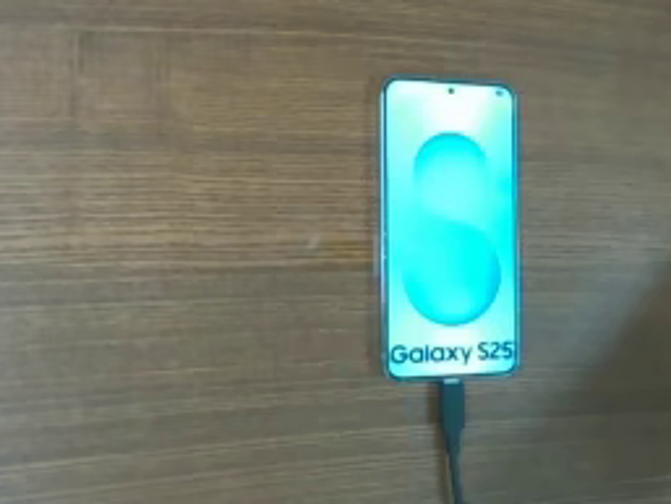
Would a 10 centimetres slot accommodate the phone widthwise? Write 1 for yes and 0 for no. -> 1
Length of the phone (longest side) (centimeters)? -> 14.5 centimetres
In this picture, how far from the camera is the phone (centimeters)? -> 41.9 centimetres
